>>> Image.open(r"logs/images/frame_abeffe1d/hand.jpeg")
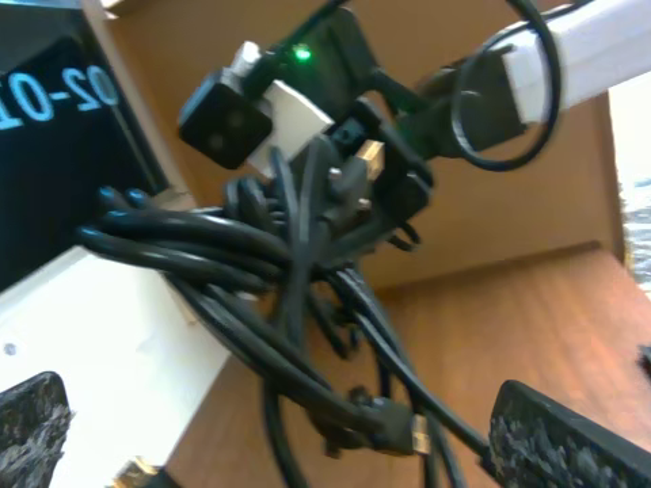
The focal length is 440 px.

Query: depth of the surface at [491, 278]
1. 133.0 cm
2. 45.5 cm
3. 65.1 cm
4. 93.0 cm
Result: 4.
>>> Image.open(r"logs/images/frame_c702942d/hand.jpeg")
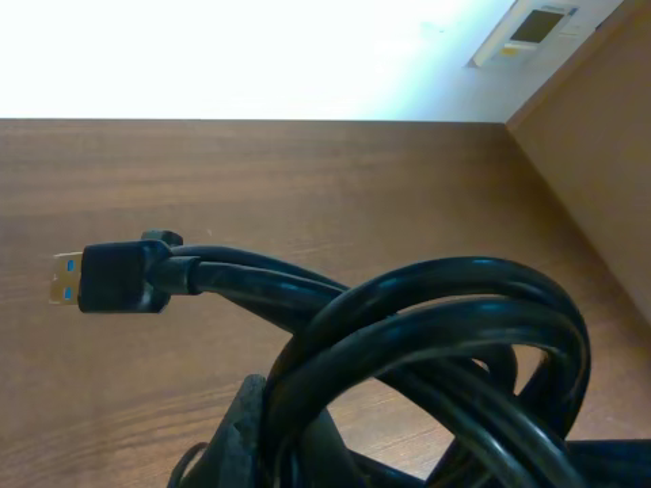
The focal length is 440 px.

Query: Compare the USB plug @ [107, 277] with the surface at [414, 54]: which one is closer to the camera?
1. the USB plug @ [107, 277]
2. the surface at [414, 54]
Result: 1.
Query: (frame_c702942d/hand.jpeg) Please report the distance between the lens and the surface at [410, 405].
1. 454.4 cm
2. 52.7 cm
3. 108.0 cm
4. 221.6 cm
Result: 2.
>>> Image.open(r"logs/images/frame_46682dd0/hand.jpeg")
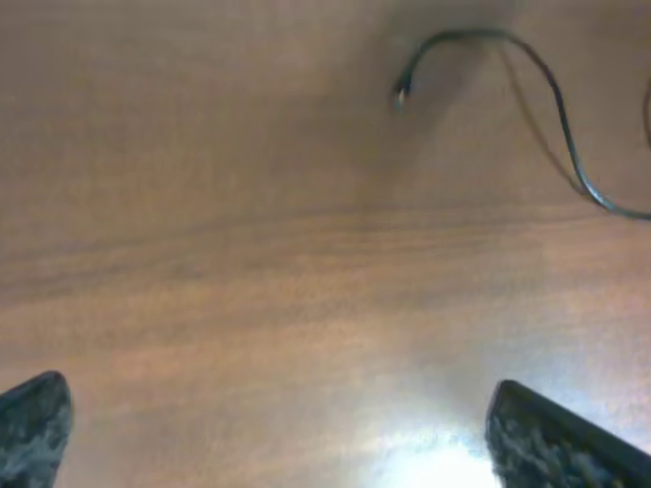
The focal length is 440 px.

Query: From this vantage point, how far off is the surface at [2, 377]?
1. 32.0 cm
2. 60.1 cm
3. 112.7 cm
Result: 1.
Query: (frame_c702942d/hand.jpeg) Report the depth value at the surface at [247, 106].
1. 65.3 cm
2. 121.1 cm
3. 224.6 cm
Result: 1.
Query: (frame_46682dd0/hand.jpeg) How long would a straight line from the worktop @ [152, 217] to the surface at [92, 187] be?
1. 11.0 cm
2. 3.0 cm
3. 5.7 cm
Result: 3.
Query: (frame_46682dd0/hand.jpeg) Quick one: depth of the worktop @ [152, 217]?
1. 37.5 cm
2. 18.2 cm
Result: 1.
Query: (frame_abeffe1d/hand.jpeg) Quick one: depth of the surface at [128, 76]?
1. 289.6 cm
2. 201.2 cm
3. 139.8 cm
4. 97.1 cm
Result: 4.
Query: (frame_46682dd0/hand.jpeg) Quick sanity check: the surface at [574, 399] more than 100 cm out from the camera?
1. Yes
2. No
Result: 2.
